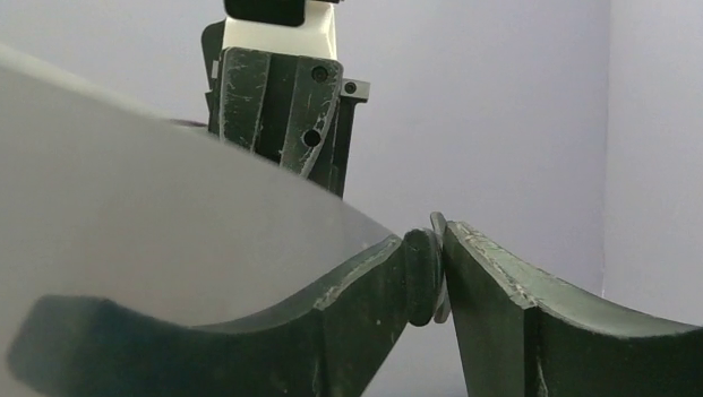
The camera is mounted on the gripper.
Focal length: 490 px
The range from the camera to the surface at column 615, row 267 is 79.9 centimeters.
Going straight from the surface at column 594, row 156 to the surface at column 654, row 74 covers 15.7 centimeters.
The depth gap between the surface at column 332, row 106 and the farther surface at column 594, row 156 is 56.2 centimeters.
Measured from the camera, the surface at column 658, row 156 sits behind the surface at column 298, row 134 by 46.5 centimeters.
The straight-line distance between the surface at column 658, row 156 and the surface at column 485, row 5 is 33.0 centimeters.
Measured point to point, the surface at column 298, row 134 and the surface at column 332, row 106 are 2.1 centimeters apart.
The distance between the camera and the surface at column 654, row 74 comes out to 68.0 centimeters.
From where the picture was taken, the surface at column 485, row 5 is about 72.1 centimeters away.
